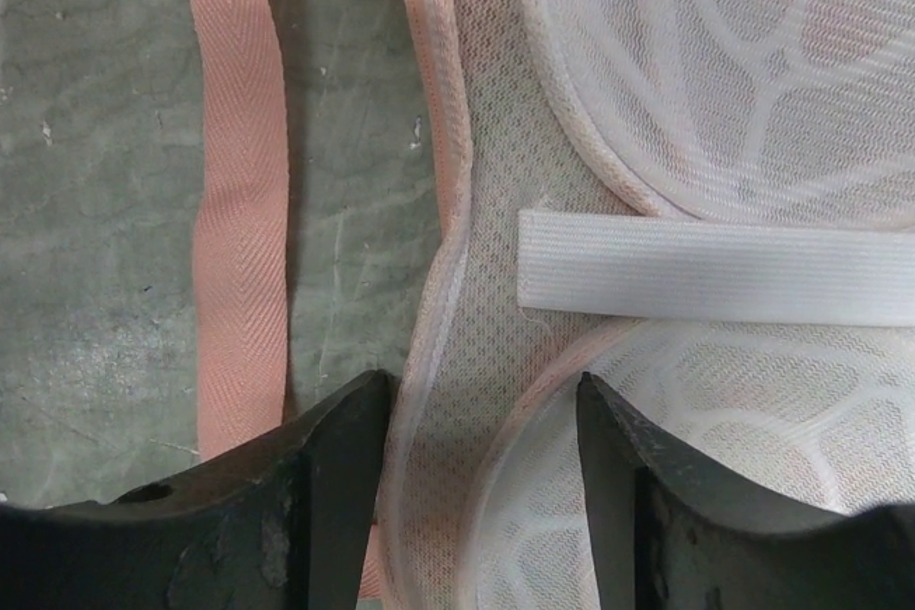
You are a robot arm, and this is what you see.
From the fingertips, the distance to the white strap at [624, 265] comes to 0.045 metres.
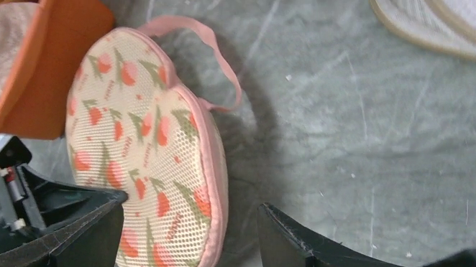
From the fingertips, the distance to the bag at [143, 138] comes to 0.150 metres.
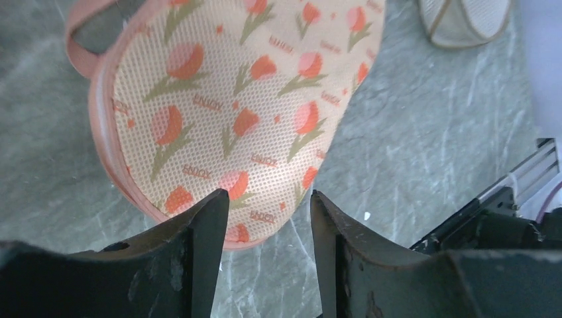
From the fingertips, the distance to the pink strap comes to 0.180 metres.
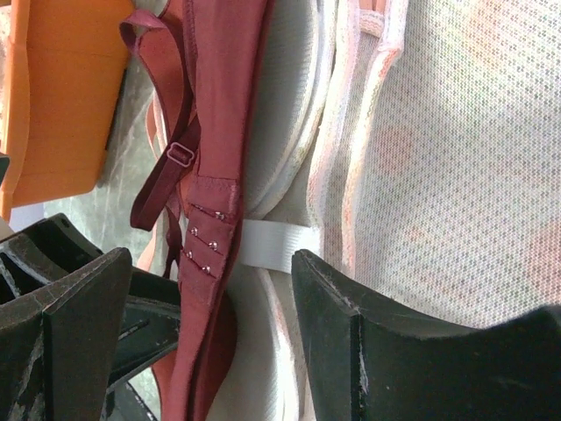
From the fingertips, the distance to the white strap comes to 0.042 metres.
